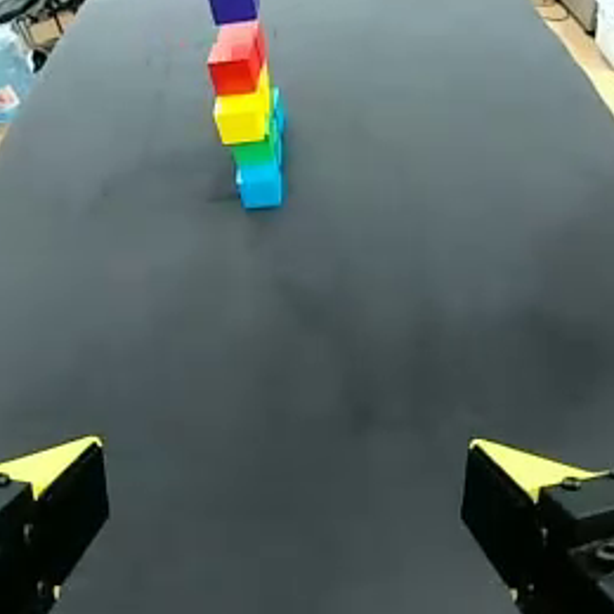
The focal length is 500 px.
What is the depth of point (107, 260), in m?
0.398
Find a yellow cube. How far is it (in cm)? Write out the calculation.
Location: (242, 114)
Edge pixels: (212, 110), (271, 103)
Apparent size = √((271 − 212)² + (110 − 103)²) = 59 px
True size ≈ 4.3 cm
Depth = focal length × true size ÷ apparent size = 500 × 4.3 ÷ 59 = 36.4 cm
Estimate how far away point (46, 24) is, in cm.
228.7
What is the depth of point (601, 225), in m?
0.335
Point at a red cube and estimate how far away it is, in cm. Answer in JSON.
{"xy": [237, 60], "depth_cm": 32.3}
